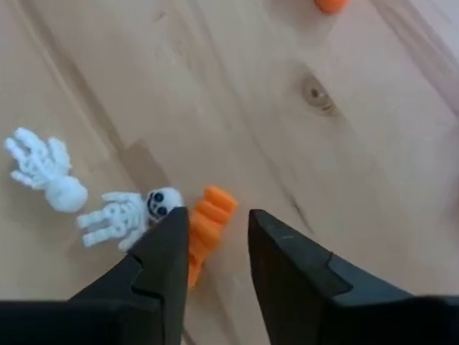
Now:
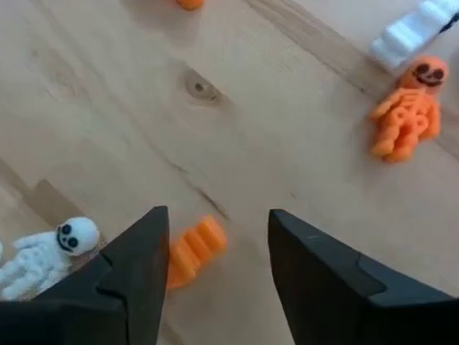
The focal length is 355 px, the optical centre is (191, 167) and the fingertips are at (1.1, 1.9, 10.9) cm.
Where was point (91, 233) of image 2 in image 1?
[178, 206]
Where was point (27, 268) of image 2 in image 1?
[112, 222]
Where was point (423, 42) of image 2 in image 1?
out of view
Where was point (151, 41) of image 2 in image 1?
[279, 34]
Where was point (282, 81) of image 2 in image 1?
[400, 110]
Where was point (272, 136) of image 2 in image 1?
[375, 162]
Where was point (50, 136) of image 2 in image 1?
[156, 101]
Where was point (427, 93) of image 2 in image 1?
out of view
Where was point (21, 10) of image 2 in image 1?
out of view
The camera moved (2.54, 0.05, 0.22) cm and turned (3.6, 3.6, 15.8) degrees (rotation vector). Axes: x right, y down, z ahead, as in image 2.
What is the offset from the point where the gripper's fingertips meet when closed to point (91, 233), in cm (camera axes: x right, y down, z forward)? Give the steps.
Same point in image 1: (178, 206)
Lens distortion: small
Corrected for the turn = (178, 206) rotated by (-3.6, -3.6, -15.8) degrees = (170, 234)
Parallax in x = 170 − 91 = 79 px
Pixels from centre = 170 − 191 = -21 px
Depth = (focal length × move right − pixels from centre × move ahead) / parallax = (355 × 2.54 − (-21) × 0.22) / 79 = (901.7 − (-4.62)) / 79 = 906.32 / 79 = 11.5 cm
Right of the camera = (x − centre x) × depth / focal length = (91 − 191) × 11.5 / 355 = -3.2 cm
Down from the camera = (y − centre y) × depth / focal length = (233 − 167) × 11.5 / 355 = 2.1 cm
From the fingertips = (right, down, depth) − fingertips = (-3.2, 2.1, 11.5) − (1.1, 1.9, 10.9) = (-4.3, 0.2, 0.6) cm
If I closed now, would that point be between the fingertips? maybe
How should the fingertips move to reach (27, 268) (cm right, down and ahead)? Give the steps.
Same point in image 1: (112, 222)
Lens distortion: small
Corrected for the turn = (112, 222) rotated by (-3.6, -3.6, -15.8) degrees = (109, 269)
Parallax in x = 109 − 27 = 82 px
Pixels from centre = 109 − 191 = -82 px
Depth = (focal length × move right − pixels from centre × move ahead) / parallax = (355 × 2.54 − (-82) × 0.22) / 82 = (901.7 − (-18.04)) / 82 = 919.74 / 82 = 11.2 cm
Right of the camera = (x − centre x) × depth / focal length = (27 − 191) × 11.2 / 355 = -5.2 cm
Down from the camera = (y − centre y) × depth / focal length = (268 − 167) × 11.2 / 355 = 3.2 cm
From the fingertips = (right, down, depth) − fingertips = (-5.2, 3.2, 11.2) − (1.1, 1.9, 10.9) = (-6.3, 1.3, 0.3) cm
If I closed now, would that point be between the fingertips? no
